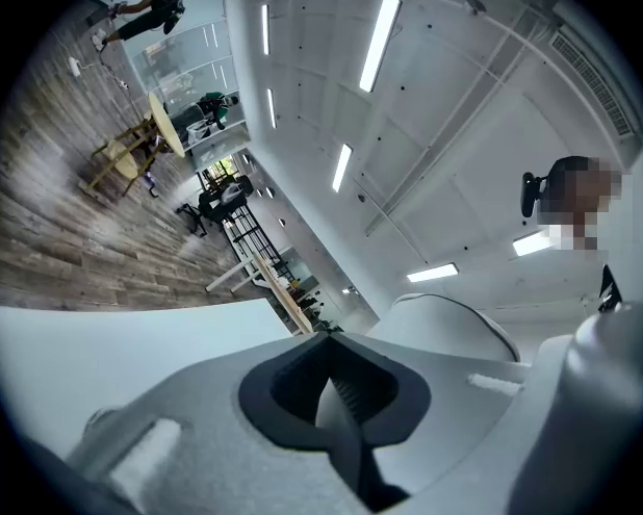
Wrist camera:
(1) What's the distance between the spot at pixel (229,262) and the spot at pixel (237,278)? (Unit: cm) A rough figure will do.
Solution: 38 centimeters
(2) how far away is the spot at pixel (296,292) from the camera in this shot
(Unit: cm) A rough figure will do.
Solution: 544 centimeters
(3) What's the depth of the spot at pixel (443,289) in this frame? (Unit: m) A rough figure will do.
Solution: 2.76 meters
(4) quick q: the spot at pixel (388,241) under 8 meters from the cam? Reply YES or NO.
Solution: YES
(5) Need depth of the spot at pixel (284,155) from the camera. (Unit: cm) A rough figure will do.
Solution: 459 centimeters
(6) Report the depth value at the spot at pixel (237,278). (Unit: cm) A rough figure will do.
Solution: 277 centimeters
